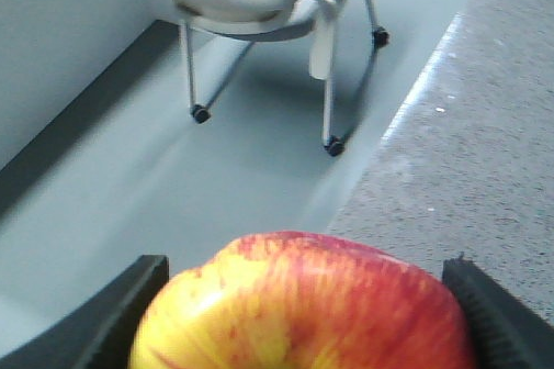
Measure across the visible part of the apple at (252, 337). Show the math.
True span ≈ 5.8 cm
Endpoints: (135, 337), (468, 337)
Span in pixels = 468 - 135 = 333 px
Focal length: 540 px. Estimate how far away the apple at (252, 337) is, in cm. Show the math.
Distance = focal length * true span / span in pixels = 540 * 5.8 / 333 = 9.4 cm
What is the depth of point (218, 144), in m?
1.74
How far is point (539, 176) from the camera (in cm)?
51.3
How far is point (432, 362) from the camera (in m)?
0.09
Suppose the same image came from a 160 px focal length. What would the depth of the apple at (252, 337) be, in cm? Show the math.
Distance = focal length * true span / span in pixels = 160 * 5.8 / 333 = 2.8 cm
